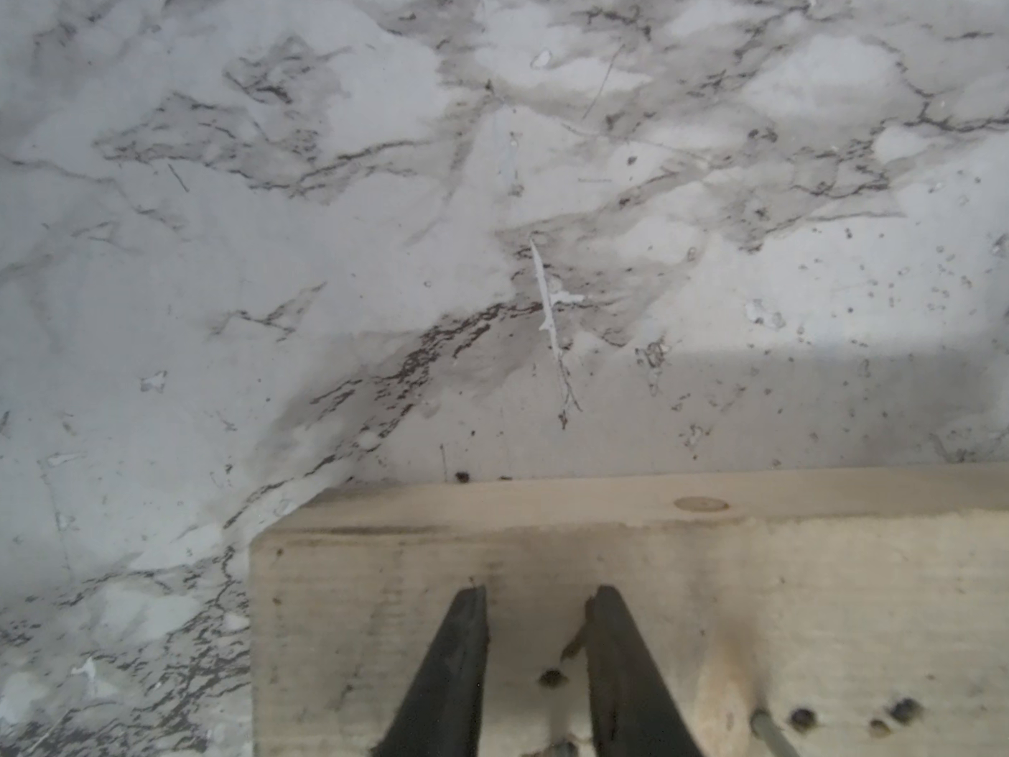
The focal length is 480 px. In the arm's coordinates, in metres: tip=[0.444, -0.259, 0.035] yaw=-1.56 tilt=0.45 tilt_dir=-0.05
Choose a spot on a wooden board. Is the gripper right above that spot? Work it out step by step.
Wooden board: pixel (1003, 593)
Going straight down, the gripper lands at: (529, 608)
Error right in the picture ≈ 0.086 m
Error up in the picture ≈ 0.006 m
Picture right, in the arm's axes = (cos(yaw), sin(yaw)) = (cos(-1.56), sin(-1.56)) = (0.011, -1.000)
Picture up, in the arm's axes = (-sin(yaw), cos(yaw)) = (1.000, 0.011)
Move = error right * picture right + error up * picture up = 0.086 * (0.011, -1.000) + 0.006 * (1.000, 0.011) = (0.007, -0.086) m
Target = tip + move = (0.444, -0.259) + (0.007, -0.086) = (0.451, -0.345) m
Length of the move = sqrt(0.007^2 + (-0.086)^2) = 0.086 m
Lined up (within 0.02 m)? 0.086 >= 0.02, so no
